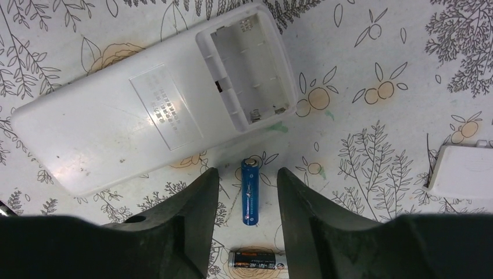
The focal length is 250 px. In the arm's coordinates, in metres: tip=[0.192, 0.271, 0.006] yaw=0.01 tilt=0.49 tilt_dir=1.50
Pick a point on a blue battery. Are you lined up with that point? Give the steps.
Blue battery: pixel (249, 163)
Going straight down, the gripper lands at: (247, 173)
Offset right in the image: about 0.001 m
Offset up in the image: about 0.007 m
Image right, in the arm's axes = (cos(yaw), sin(yaw)) = (cos(0.01), sin(0.01)) = (1.000, 0.010)
Image up, in the arm's axes = (-sin(yaw), cos(yaw)) = (-0.010, 1.000)
Move = offset right * image right + offset up * image up = 0.001 * (1.000, 0.010) + 0.007 * (-0.010, 1.000) = (0.001, 0.007) m
Target = tip + move = (0.192, 0.271) + (0.001, 0.007) = (0.193, 0.278) m
Distance to move = sqrt(0.001^2 + 0.007^2) = 0.007 m
Lined up (within 0.02 m)? 0.007 < 0.02, so yes
